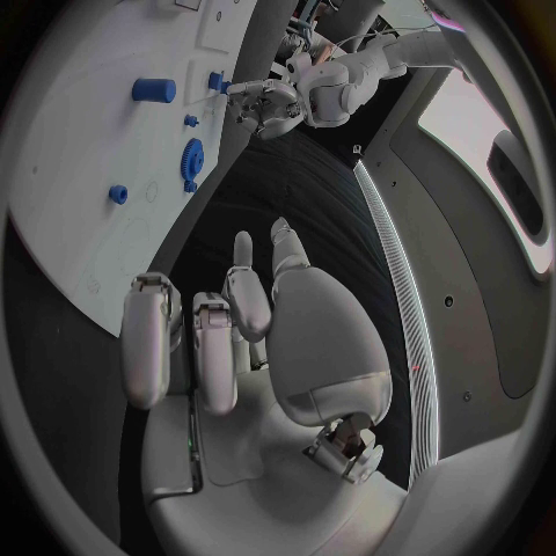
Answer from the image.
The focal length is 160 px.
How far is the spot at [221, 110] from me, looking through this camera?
Maybe 24.9 cm.

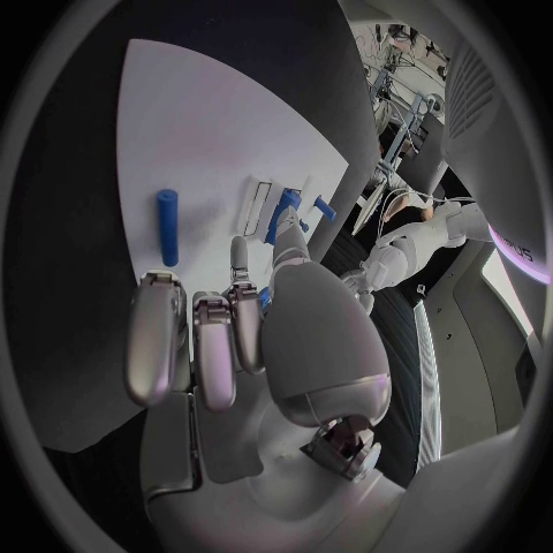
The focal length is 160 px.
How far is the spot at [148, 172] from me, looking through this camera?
Maybe 7.1 cm.

